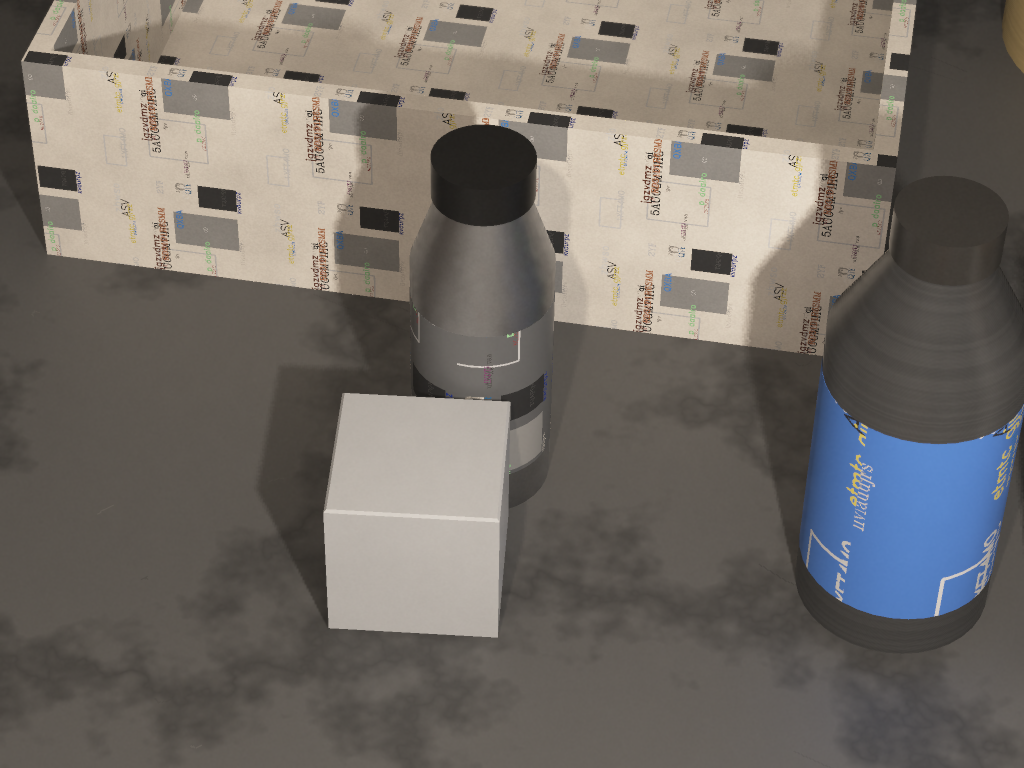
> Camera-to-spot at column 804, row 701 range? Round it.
30 inches.
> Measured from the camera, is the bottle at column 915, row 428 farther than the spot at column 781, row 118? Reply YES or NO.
NO.
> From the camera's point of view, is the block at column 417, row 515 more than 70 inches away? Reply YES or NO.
NO.
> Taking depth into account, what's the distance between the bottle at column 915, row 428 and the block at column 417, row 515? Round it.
6 inches.
